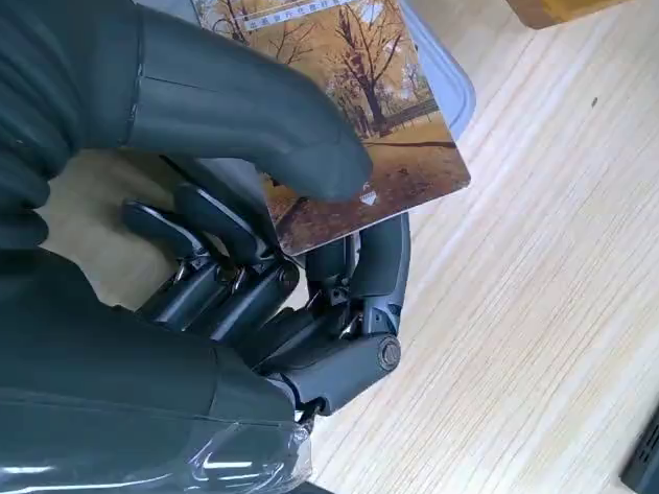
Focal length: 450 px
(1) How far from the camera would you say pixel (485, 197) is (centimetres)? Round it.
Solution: About 20 cm from the camera.
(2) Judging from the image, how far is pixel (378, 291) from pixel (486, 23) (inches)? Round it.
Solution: roughly 5 in
